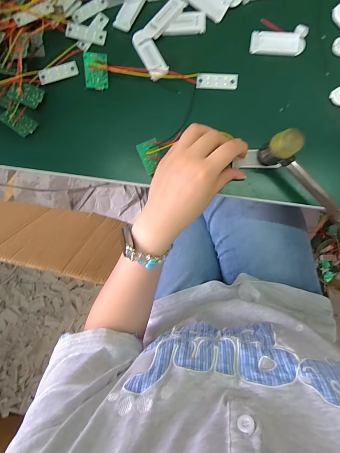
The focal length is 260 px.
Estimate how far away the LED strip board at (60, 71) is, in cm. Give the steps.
Endpoints: (39, 78), (77, 67)
True span ≈ 4.9 cm
Span in the image = √((77 − 39)² + (78 − 67)²) = 40 px
Depth = focal length × true span ÷ span in the image = 260 × 4.9 ÷ 40 = 31.9 cm
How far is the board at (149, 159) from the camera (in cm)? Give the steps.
Endpoints: (139, 144), (152, 176)
True span ≈ 4.1 cm
Span in the image = √((152 − 139)² + (176 − 144)²) = 35 px
Depth = focal length × true span ÷ span in the image = 260 × 4.1 ÷ 35 = 30.5 cm
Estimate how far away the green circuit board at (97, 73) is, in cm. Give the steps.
Endpoints: (94, 52), (97, 90)
True span ≈ 4.5 cm
Span in the image = √((97 − 94)² + (90 − 52)²) = 38 px
Depth = focal length × true span ÷ span in the image = 260 × 4.5 ÷ 38 = 30.8 cm
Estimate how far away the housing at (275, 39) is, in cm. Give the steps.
Endpoints: (250, 39), (306, 42)
True span ≈ 6.3 cm
Span in the image = √((306 − 250)² + (42 − 39)²) = 56 px
Depth = focal length × true span ÷ span in the image = 260 × 6.3 ÷ 56 = 29.2 cm
